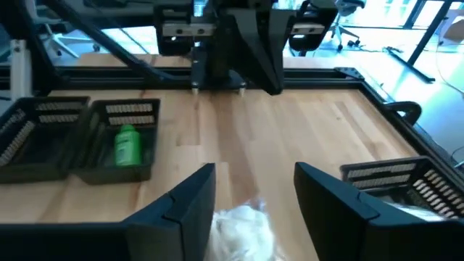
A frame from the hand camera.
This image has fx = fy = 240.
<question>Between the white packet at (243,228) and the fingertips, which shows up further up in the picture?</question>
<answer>the fingertips</answer>
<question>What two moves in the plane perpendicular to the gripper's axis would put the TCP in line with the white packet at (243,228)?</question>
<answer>left: 0.3cm; down: 15.3cm</answer>
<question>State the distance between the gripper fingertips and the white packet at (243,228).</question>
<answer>~19.8cm</answer>
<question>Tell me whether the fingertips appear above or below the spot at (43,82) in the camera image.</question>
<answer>below</answer>
